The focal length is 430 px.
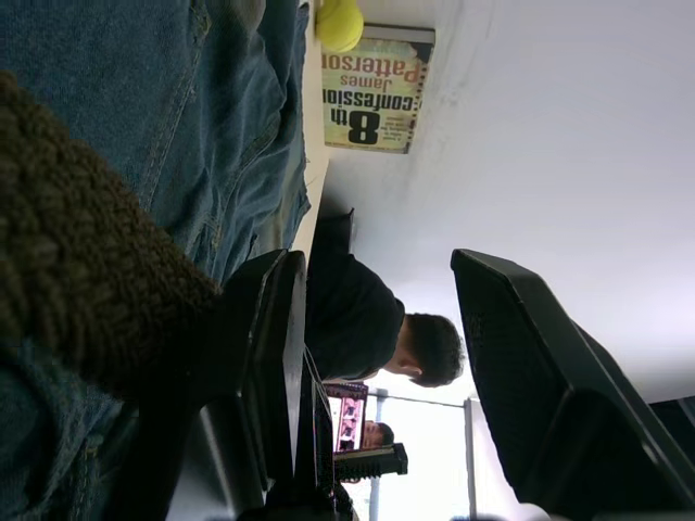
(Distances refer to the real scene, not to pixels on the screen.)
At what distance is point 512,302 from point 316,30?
57.2 cm

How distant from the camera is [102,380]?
2.49 inches

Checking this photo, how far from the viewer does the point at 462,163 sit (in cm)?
87.5

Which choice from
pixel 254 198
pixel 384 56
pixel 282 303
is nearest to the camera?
pixel 282 303

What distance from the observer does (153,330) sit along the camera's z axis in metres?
0.07

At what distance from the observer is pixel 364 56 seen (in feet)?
2.11

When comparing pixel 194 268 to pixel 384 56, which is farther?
pixel 384 56

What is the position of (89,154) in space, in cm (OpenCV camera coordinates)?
(-4.3, -1.7, 7.1)

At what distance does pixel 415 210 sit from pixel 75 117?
941 millimetres

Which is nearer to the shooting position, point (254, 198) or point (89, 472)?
point (89, 472)

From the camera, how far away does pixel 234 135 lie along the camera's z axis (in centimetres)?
26.8

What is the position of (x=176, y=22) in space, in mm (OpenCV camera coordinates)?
(-72, -100, 179)

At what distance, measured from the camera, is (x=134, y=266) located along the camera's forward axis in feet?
0.22

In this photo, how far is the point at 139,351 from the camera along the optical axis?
66mm

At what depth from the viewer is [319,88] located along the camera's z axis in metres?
0.67

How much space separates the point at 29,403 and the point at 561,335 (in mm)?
124

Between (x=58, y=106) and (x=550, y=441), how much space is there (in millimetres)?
146
